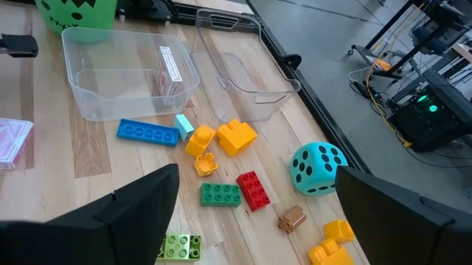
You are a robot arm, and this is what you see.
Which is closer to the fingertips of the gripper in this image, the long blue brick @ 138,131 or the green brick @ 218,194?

green brick

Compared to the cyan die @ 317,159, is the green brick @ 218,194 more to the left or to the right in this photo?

left

